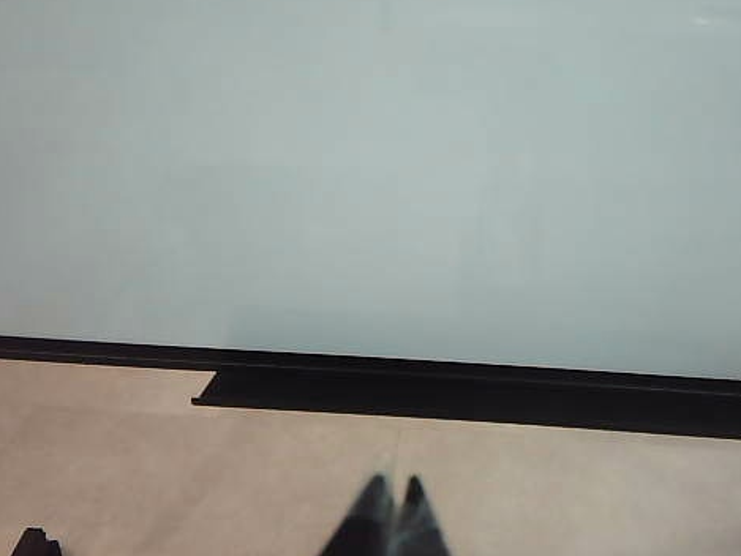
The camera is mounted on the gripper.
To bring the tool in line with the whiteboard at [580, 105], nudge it right.
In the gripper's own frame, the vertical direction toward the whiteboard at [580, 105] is down.
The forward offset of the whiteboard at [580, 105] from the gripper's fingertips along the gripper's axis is 14.3in.
